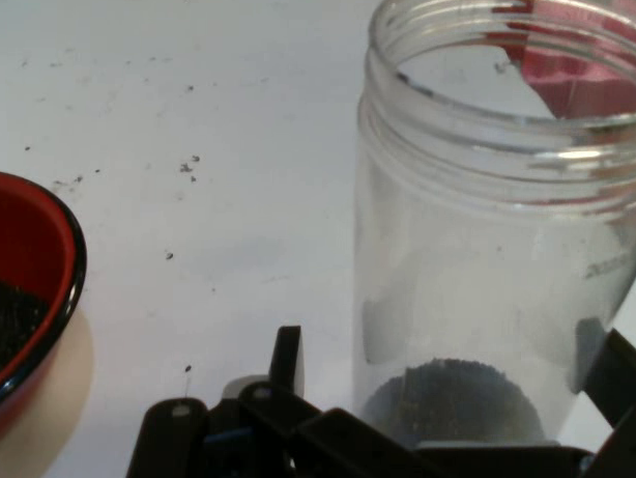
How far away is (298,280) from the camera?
314mm

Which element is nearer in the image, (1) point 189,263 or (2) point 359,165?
(1) point 189,263

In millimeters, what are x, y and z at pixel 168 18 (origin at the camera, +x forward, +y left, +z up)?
(533, 126, 187)

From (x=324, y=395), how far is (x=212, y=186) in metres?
0.16

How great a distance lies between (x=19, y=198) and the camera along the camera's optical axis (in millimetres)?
276

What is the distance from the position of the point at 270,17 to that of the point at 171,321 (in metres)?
0.32

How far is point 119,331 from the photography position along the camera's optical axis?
0.971 ft

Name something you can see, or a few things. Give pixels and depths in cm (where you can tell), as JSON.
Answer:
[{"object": "red bowl", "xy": [37, 247], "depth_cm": 28.2}, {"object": "jar", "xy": [488, 247]}]

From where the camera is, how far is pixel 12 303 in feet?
0.94

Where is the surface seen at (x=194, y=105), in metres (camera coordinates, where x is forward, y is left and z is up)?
(0.435, 0.086, 0.093)

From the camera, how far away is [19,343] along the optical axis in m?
0.25

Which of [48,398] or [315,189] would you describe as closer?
[48,398]

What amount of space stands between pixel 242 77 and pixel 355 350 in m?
0.26

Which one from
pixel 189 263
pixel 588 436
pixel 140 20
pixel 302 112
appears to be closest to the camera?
pixel 588 436

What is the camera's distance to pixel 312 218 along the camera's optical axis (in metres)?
0.35

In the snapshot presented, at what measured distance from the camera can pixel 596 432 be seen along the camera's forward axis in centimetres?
24.9

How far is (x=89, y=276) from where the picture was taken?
32.2cm

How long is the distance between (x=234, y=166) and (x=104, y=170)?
0.08 m
